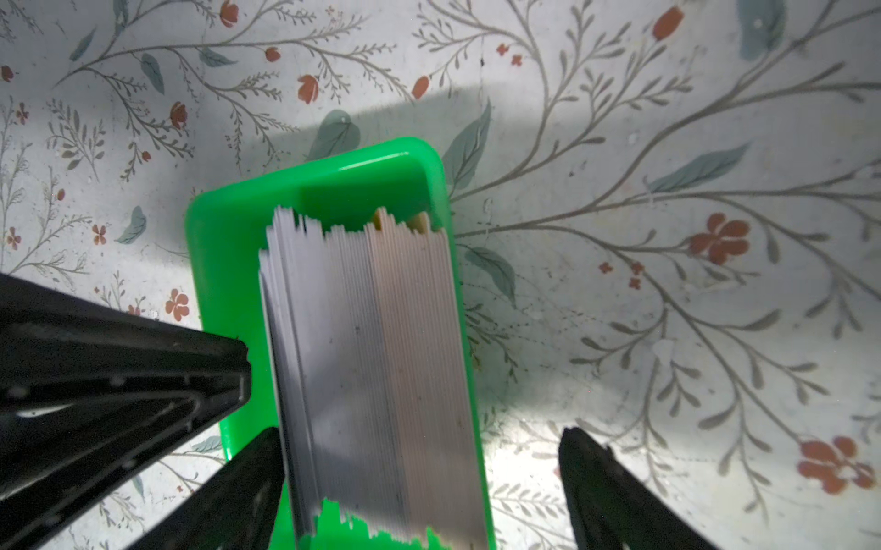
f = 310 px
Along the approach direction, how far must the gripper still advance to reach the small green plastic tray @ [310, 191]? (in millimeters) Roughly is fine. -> 41 mm.
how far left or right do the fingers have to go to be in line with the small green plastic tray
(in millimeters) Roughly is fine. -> Left 37 mm.
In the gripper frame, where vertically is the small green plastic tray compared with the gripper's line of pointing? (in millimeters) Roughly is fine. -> Up 63 mm.
